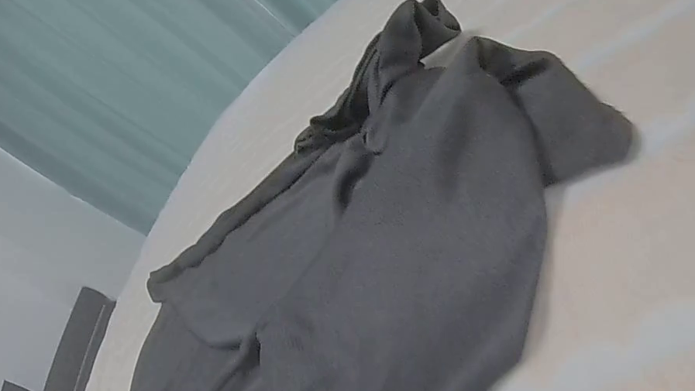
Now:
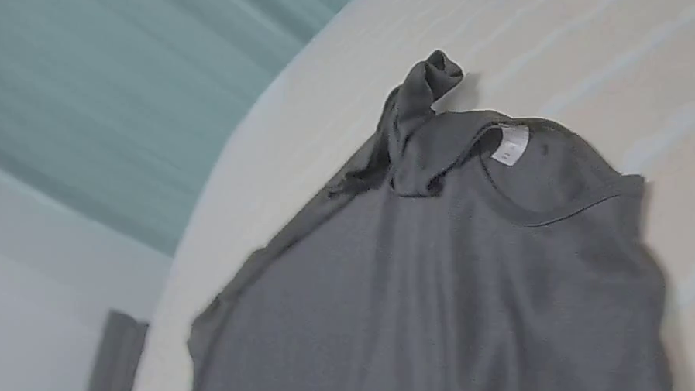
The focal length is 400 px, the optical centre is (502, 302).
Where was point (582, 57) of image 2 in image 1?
[586, 28]
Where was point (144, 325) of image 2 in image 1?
[112, 304]
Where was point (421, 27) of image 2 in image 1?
hidden
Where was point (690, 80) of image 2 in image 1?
out of view
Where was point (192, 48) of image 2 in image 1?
[188, 25]
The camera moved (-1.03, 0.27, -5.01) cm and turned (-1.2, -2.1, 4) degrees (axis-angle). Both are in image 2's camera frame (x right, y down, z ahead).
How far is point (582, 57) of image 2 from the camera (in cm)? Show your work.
Match in image 1: (586, 28)
Lens distortion: too large to triangulate
Depth by eye: about 24.4 cm
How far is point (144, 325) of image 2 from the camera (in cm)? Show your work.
Match in image 1: (112, 304)
Lens distortion: too large to triangulate
Depth by eye: about 180.4 cm
